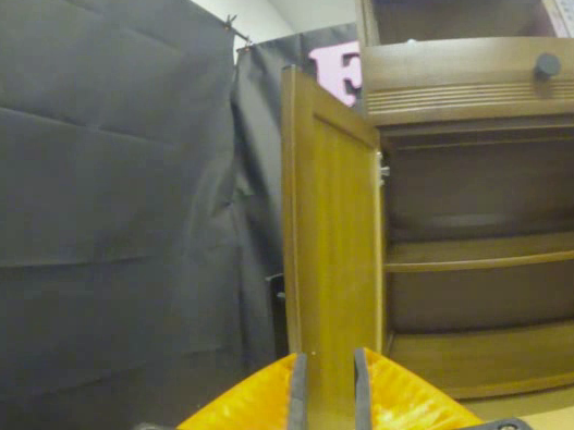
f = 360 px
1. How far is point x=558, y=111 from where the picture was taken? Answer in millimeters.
Maybe 432 millimeters.
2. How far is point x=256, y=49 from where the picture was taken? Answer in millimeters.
Maybe 1645 millimeters.
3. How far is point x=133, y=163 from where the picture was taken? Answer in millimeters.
Maybe 1072 millimeters.
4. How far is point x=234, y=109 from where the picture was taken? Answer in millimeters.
Maybe 1572 millimeters.
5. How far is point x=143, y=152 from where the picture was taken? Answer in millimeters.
Maybe 1111 millimeters.
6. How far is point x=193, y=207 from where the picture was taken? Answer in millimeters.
Maybe 1280 millimeters.
